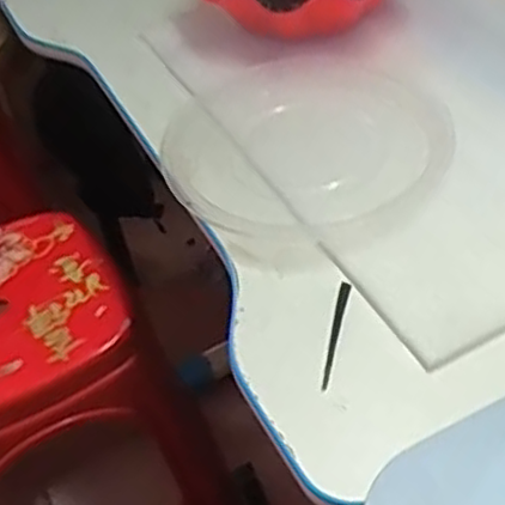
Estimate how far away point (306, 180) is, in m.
0.647
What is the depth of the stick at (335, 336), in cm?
55.5
